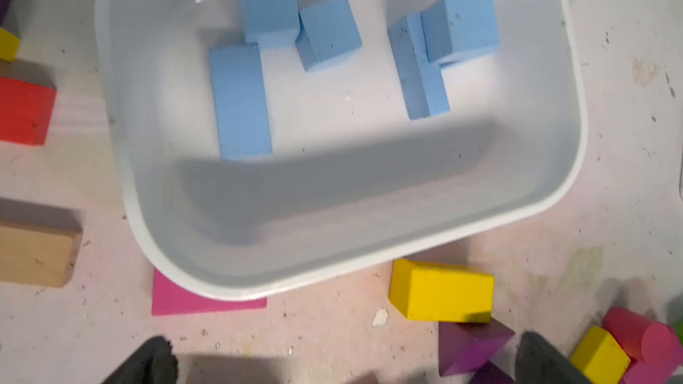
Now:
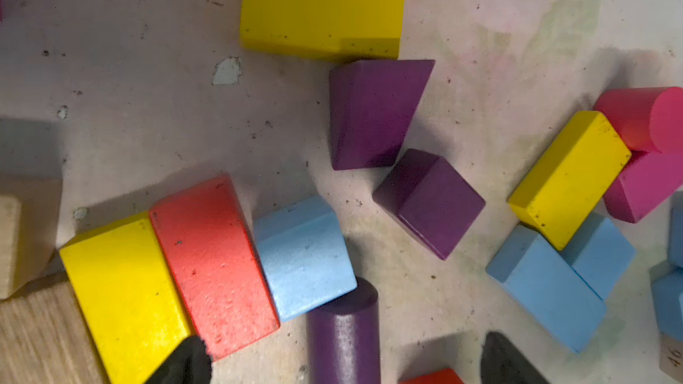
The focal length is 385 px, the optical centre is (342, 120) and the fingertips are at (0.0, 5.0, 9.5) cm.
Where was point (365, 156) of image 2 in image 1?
[460, 370]
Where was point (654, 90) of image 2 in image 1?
[644, 319]
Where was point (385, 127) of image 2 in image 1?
[476, 358]
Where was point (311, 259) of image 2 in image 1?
out of view
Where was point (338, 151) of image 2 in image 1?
[444, 368]
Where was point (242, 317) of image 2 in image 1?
out of view
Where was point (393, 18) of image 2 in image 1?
[488, 299]
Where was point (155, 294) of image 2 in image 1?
out of view
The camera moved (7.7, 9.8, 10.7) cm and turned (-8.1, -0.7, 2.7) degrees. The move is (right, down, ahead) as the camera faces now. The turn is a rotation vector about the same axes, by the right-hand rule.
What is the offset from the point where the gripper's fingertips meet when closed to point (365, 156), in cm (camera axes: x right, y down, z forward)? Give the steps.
In image 1: (460, 370)
Lens distortion: small, but non-square pixels can throw off triangulation
Depth ≈ 16.1 cm
Right of the camera = (x − centre x) × depth / focal length = (365 − 342) × 16.1 / 385 = 1.0 cm
Down from the camera = (y − centre y) × depth / focal length = (156 − 120) × 16.1 / 385 = 1.5 cm
From the fingertips = (right, down, depth) − fingertips = (1.0, 1.5, 16.1) − (0.0, 5.0, 9.5) = (1.0, -3.5, 6.6) cm
If I closed now, would that point be between the fingertips? no
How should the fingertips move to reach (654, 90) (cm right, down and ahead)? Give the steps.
In image 1: (644, 319)
Lens distortion: small, but non-square pixels can throw off triangulation
Depth ≈ 18.1 cm
Right of the camera = (x − centre x) × depth / focal length = (654 − 342) × 18.1 / 385 = 14.7 cm
Down from the camera = (y − centre y) × depth / focal length = (90 − 120) × 18.1 / 385 = -1.4 cm
From the fingertips = (right, down, depth) − fingertips = (14.7, -1.4, 18.1) − (0.0, 5.0, 9.5) = (14.7, -6.4, 8.6) cm
If I closed now, would that point be between the fingertips? no
